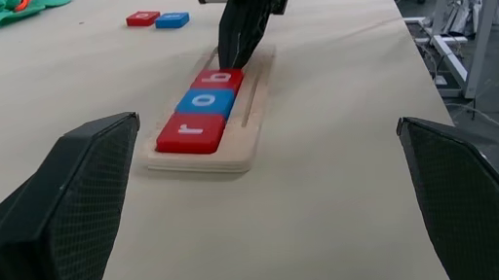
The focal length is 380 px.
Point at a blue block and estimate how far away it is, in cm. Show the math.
Location: (199, 101)
Edge pixels: (182, 98), (232, 104)
Span in the image = √((232 - 182)² + (104 - 98)²) = 50 px
True span ≈ 3.0 cm
Depth = focal length × true span / span in the image = 380 × 3.0 / 50 = 22.8 cm
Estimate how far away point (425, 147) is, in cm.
8.9
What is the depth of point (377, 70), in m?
0.270
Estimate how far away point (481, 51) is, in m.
1.359
